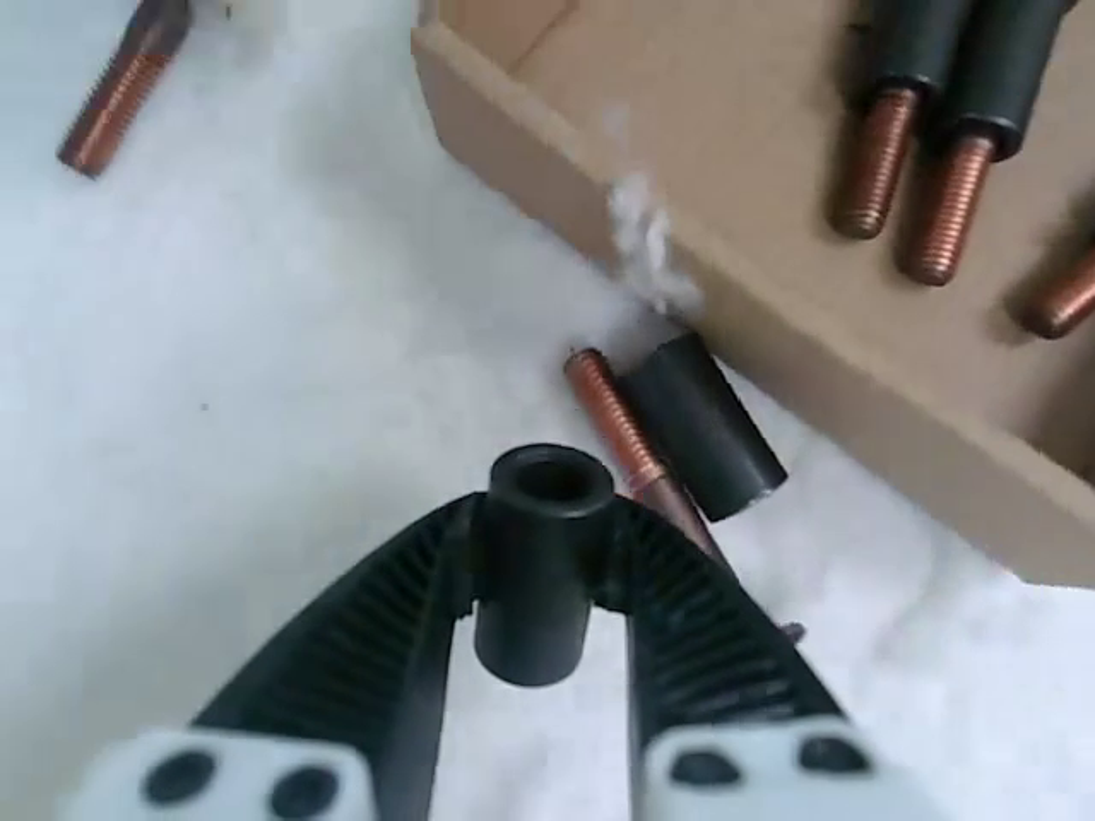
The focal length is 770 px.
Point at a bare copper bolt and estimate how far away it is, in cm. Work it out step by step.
Location: (158, 26)
Edge pixels: (104, 70), (148, 94)
Size in pixels = sqrt((148 - 104)^2 + (94 - 70)^2) = 50 px
True size: about 1.0 cm
Depth = focal length * true size / size in pixels = 770 * 1.0 / 50 = 15.4 cm
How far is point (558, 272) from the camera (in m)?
0.162
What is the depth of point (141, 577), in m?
0.149
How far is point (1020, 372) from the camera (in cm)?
16.2
